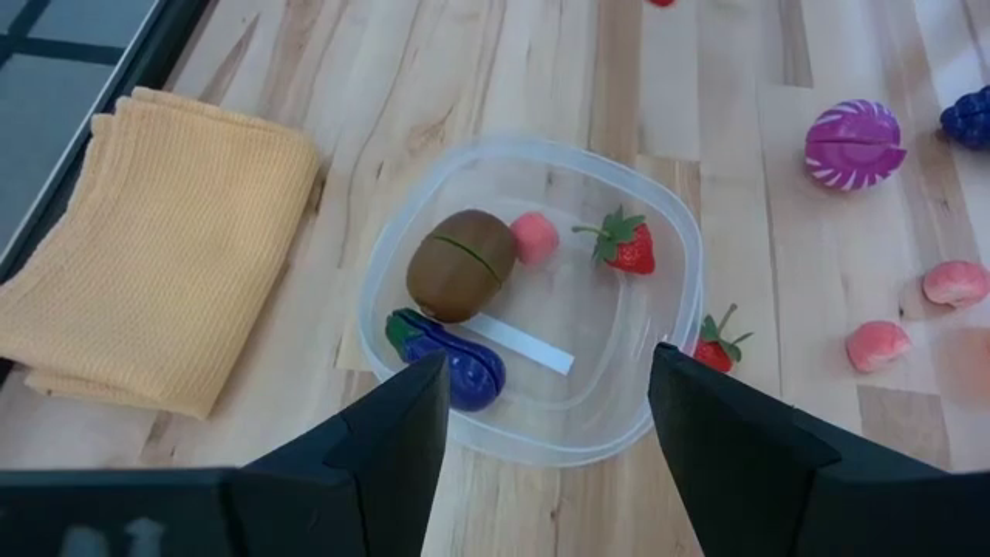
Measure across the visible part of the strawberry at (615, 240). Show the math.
Actual size ≈ 3.8 cm
Opposite edges: (605, 216), (630, 272)
Apparent size = √((630 - 605)² + (272 - 216)²) = 61 px
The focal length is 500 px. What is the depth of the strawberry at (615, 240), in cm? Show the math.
Depth = focal length · actual size / apparent size = 500 · 3.8 / 61 = 31.1 cm
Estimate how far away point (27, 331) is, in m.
0.254
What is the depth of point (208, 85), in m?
0.379
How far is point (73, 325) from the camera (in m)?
0.260
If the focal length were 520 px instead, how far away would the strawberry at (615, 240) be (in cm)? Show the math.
Depth = focal length · actual size / apparent size = 520 · 3.8 / 61 = 32.4 cm
